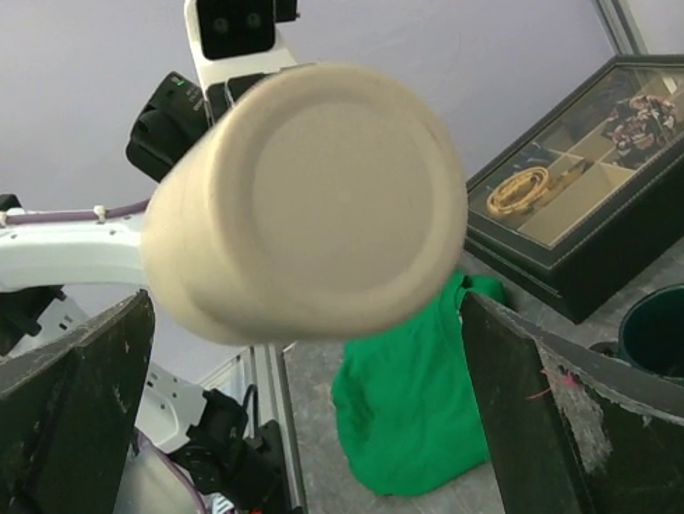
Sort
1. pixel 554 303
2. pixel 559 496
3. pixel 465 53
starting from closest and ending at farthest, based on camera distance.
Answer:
pixel 559 496 < pixel 554 303 < pixel 465 53

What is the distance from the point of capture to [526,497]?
0.111 metres

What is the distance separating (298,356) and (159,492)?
0.912 ft

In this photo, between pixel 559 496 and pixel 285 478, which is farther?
pixel 285 478

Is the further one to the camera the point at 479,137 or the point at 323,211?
the point at 479,137

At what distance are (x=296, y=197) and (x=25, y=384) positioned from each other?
0.186 ft

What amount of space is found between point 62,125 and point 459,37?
0.584 meters

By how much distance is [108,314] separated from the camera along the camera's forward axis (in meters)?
0.126

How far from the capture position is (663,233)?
22.28 inches

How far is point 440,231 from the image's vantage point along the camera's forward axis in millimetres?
113

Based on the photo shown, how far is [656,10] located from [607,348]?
0.565 metres

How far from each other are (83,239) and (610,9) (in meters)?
0.793

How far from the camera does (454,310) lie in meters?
0.627

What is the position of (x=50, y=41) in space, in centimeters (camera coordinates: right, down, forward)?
(-38.6, -28.6, 68.8)

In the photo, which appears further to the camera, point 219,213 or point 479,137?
point 479,137

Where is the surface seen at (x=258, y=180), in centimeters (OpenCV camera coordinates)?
(-1.6, -1.5, 10.4)

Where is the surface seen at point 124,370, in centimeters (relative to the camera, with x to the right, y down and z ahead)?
(-5.0, 2.6, 12.5)

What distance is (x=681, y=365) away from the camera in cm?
46.9

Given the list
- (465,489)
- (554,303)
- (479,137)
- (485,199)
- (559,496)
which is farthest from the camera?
(479,137)

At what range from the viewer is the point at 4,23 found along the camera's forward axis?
2.196 feet

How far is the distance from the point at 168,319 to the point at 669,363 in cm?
70.2

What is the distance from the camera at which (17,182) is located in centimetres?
75.2

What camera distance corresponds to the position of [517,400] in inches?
4.50
